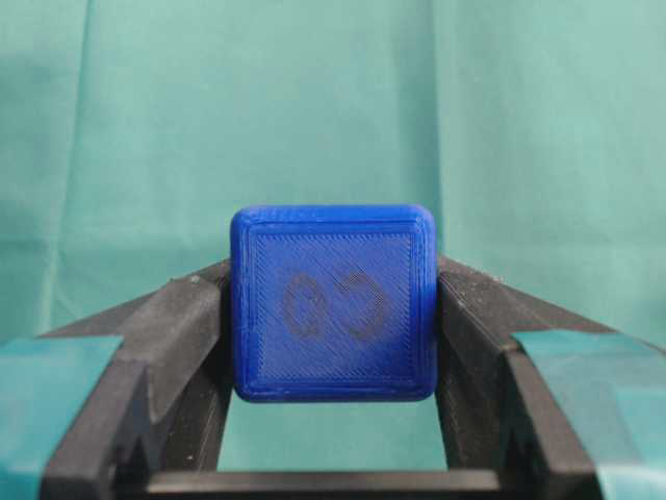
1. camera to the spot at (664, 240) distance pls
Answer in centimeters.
43 cm
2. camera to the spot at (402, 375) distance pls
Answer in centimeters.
14 cm
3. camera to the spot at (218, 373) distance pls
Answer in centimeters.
14 cm
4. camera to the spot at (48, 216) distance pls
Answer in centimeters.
42 cm
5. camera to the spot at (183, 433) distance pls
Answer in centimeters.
12 cm
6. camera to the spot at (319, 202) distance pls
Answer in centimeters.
43 cm
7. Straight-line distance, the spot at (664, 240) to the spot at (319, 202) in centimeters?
22 cm
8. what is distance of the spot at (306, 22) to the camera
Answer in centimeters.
46 cm
